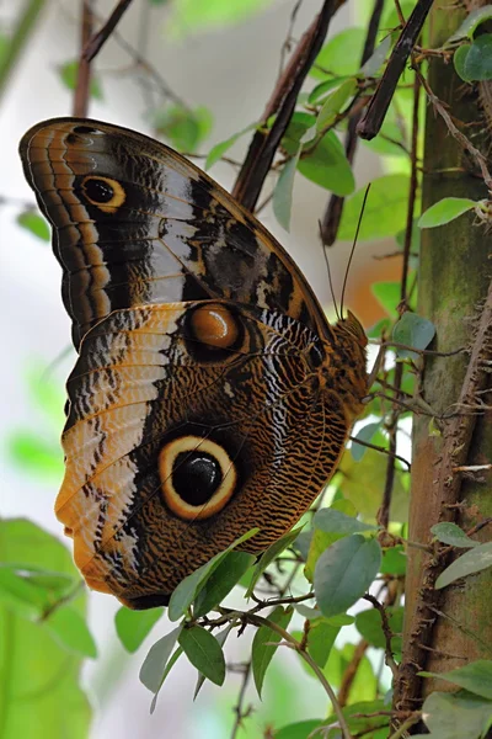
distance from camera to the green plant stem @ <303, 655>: 24 cm
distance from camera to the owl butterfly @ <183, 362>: 31 cm
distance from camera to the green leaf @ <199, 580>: 24 cm
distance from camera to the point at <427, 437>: 26 cm
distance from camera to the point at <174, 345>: 31 cm
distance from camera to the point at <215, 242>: 31 cm
